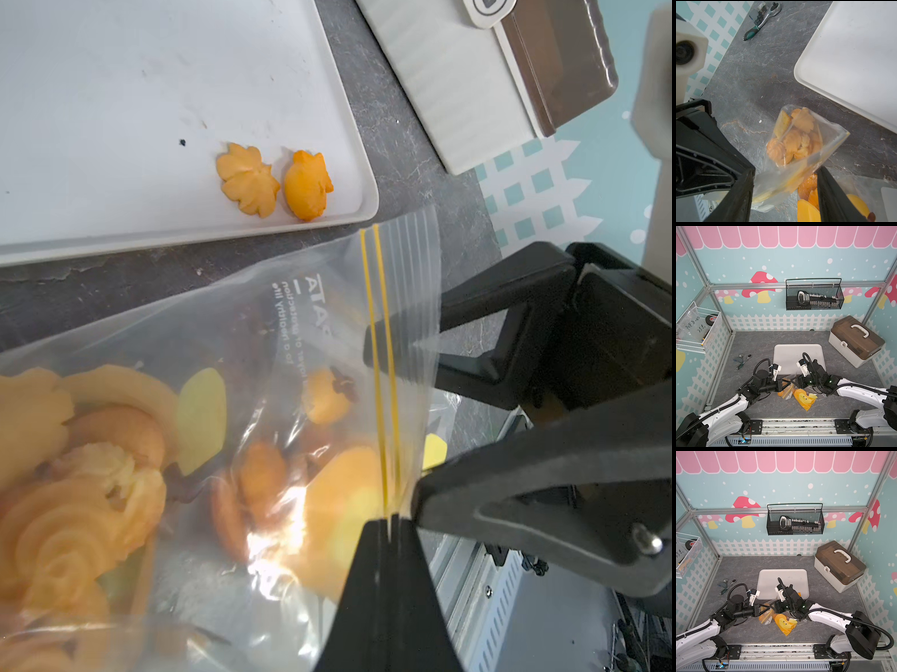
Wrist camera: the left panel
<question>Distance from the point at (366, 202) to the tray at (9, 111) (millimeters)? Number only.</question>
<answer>237</answer>
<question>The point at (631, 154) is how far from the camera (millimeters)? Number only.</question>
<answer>512</answer>
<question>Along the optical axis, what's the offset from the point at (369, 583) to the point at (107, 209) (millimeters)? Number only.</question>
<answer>118</answer>
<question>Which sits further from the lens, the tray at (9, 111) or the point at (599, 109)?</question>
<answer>point at (599, 109)</answer>
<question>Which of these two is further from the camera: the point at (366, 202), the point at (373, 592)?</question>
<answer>point at (366, 202)</answer>
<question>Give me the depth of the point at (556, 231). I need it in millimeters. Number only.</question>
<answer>601</answer>
